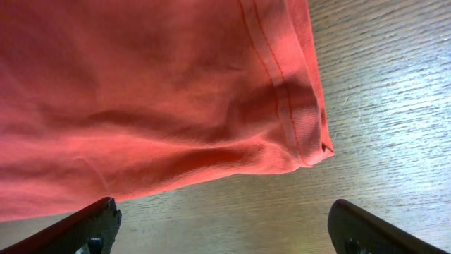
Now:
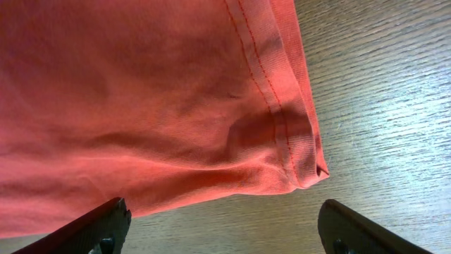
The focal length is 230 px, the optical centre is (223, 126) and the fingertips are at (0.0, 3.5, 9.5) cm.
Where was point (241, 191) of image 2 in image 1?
[242, 170]
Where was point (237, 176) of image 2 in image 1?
[238, 154]
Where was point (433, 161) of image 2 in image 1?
[445, 136]
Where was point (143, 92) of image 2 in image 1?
[137, 66]
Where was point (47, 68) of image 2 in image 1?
[34, 42]
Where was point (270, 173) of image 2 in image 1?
[272, 151]
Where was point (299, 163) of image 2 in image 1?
[303, 138]
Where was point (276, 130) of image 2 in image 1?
[279, 104]
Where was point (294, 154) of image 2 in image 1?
[297, 129]
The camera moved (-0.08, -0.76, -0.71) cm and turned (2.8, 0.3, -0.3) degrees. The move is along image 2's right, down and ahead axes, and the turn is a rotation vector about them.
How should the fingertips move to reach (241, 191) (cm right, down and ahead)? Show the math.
Same point in image 1: (242, 170)
Lens distortion: small
Corrected for the turn = (242, 170) rotated by (-2.8, -0.3, 0.3) degrees = (241, 182)
Parallax in y = 182 - 191 = -9 px, too small to triangulate
Estimated depth ≈ 14.7 cm
Right of the camera = (x - centre x) × depth / focal length = (241 - 223) × 14.7 / 230 = 1.2 cm
Down from the camera = (y - centre y) × depth / focal length = (191 - 126) × 14.7 / 230 = 4.2 cm
Offset = (right, down, depth) - fingertips = (1.2, 4.2, 14.7) - (0.0, 3.5, 9.5) = (1.2, 0.7, 5.2) cm
If I closed now, would that point be between the fingertips? no
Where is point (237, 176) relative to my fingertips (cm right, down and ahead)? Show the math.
Same point in image 1: (238, 154)
Lens distortion: small
Corrected for the turn = (238, 154) rotated by (-2.8, -0.3, 0.3) degrees = (237, 166)
Parallax in y = 166 - 176 = -10 px
Pixels from centre = 166 - 126 = 40 px
Depth = (focal length × move down - pixels from centre × move ahead) / parallax = (230 × (-0.76) - 40 × (-0.71)) / (-10) = (-174.8 - (-28.4)) / (-10) = -146.4 / (-10) = 14.6 cm
Right of the camera = (x - centre x) × depth / focal length = (237 - 223) × 14.6 / 230 = 0.9 cm
Down from the camera = (y - centre y) × depth / focal length = (176 - 126) × 14.6 / 230 = 3.2 cm
Offset = (right, down, depth) - fingertips = (0.9, 3.2, 14.6) - (0.0, 3.5, 9.5) = (0.9, -0.3, 5.1) cm
If I closed now, would that point be between the fingertips? no
